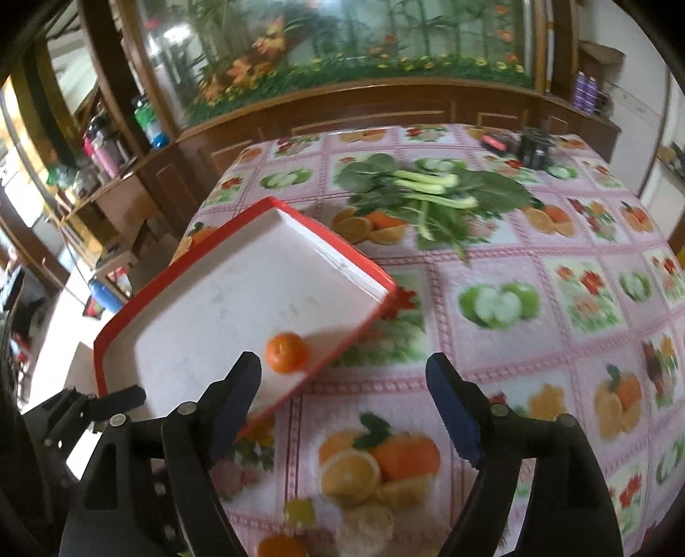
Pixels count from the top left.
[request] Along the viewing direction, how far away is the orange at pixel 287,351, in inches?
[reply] 7.3 inches.
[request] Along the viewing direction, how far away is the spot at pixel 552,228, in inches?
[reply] 9.6 inches.
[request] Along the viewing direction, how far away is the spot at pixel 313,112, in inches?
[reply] 36.7 inches.
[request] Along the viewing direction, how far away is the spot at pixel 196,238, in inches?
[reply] 12.7 inches.
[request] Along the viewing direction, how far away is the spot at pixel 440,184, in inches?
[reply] 10.7 inches.
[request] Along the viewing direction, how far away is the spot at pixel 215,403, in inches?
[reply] 3.0 inches.
